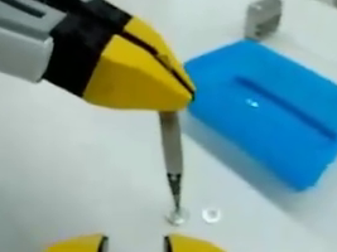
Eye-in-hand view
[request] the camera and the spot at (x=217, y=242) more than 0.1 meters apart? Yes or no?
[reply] Yes
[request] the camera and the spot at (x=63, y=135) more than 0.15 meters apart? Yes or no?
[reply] Yes
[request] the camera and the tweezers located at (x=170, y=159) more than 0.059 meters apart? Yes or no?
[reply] Yes
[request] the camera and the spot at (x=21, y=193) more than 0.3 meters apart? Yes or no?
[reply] No
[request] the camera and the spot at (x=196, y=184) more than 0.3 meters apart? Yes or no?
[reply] No
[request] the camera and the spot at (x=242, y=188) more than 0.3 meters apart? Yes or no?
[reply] No
